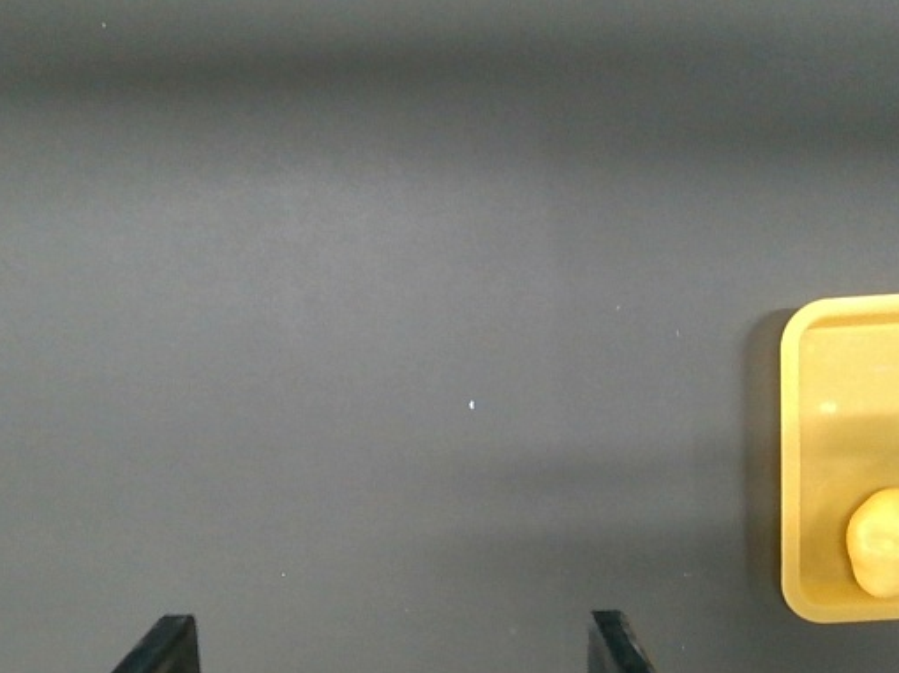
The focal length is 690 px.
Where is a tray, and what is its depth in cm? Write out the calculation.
Location: (889, 376)
Endpoints: (889, 296), (889, 617)
Span in pixels = 617 - 296 = 321 px
True span ≈ 26.1 cm
Distance = focal length × true span / span in pixels = 690 × 26.1 / 321 = 56.1 cm
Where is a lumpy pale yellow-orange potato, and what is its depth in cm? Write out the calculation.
Location: (894, 532)
Endpoints: (893, 488), (893, 596)
Span in pixels = 596 - 488 = 108 px
True span ≈ 8.5 cm
Distance = focal length × true span / span in pixels = 690 × 8.5 / 108 = 54.3 cm
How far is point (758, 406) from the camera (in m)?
0.561
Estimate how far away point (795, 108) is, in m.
0.534
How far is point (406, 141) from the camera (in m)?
0.543
